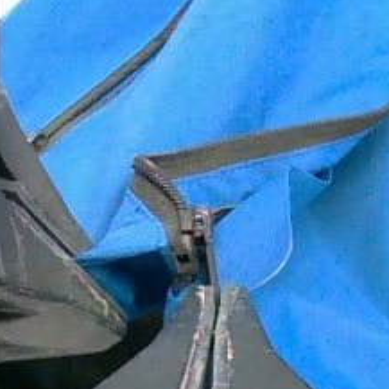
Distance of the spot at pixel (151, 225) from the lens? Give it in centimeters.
The depth is 18.0 centimetres.

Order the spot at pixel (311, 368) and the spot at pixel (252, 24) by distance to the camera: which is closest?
Going with the spot at pixel (311, 368).

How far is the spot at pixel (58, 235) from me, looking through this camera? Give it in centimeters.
Looks like 14.2 centimetres.

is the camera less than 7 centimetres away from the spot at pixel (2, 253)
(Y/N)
N.

